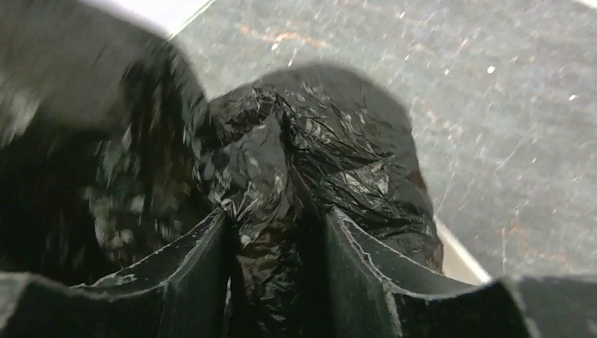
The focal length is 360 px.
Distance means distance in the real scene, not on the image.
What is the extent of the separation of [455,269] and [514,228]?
0.267ft

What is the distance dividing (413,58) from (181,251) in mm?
509

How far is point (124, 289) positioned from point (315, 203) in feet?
0.297

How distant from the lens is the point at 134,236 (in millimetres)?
149

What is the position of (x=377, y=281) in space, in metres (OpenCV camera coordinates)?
(0.016, 0.023, 0.073)

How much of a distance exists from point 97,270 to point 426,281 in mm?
136

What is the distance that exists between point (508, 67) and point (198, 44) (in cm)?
49.3

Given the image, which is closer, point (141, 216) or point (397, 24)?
point (141, 216)

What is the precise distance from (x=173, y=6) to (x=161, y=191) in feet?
2.185

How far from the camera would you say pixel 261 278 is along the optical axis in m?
0.128

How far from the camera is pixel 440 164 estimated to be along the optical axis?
1.523ft

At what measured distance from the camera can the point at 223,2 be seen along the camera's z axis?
66.5 cm

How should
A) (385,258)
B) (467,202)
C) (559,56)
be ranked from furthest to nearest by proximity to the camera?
1. (559,56)
2. (467,202)
3. (385,258)

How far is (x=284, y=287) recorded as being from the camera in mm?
130

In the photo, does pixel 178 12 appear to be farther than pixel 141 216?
Yes

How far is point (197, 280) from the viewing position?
0.092m

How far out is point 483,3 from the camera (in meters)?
0.531

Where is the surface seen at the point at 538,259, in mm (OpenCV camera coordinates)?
(262, 99, 403)

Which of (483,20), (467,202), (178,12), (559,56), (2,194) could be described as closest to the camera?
(2,194)

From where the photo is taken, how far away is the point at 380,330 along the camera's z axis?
0.070m

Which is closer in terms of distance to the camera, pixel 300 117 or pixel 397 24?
pixel 300 117

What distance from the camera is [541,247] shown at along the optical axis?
1.333 feet

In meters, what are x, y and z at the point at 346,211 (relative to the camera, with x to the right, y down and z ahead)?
(0.020, 0.018, 0.151)
